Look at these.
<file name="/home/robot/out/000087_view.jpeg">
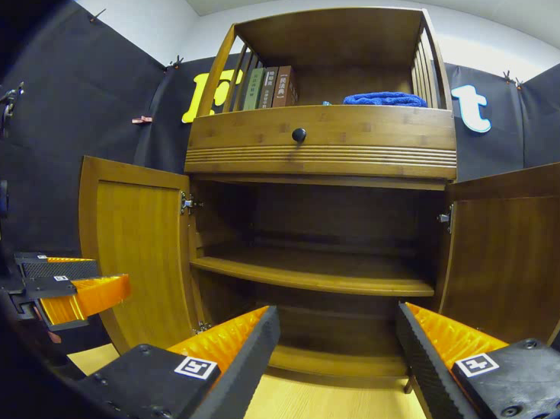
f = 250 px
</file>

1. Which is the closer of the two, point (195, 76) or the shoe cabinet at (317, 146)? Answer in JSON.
{"value": "shoe cabinet at (317, 146)"}
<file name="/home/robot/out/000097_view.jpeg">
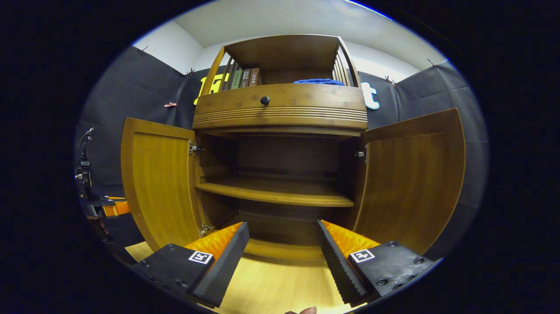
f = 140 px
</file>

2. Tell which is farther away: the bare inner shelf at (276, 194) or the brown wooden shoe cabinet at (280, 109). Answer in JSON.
{"value": "bare inner shelf"}
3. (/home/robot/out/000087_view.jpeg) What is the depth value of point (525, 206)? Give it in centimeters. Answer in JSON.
{"value_cm": 14.8}
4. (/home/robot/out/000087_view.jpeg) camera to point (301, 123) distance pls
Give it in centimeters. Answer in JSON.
{"value_cm": 42.7}
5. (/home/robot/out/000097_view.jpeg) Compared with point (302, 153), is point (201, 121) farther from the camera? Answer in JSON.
{"value": false}
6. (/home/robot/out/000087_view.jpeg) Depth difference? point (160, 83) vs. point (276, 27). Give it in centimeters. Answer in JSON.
{"value_cm": 47.2}
